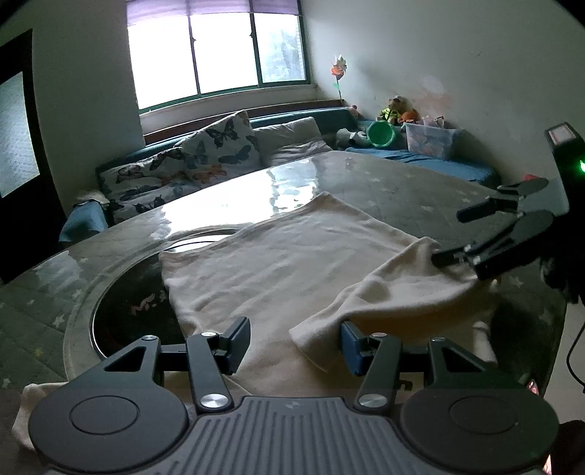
the dark round inset at 128,311 distance to camera: 0.28 m
the cream garment at 278,256 camera depth: 0.33 m
sensor-to-point at 373,231 distance: 0.35 m
depth reading for the point at 281,378: 0.18 m
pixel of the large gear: No large gear in this image
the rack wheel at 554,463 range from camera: Rack wheel not found
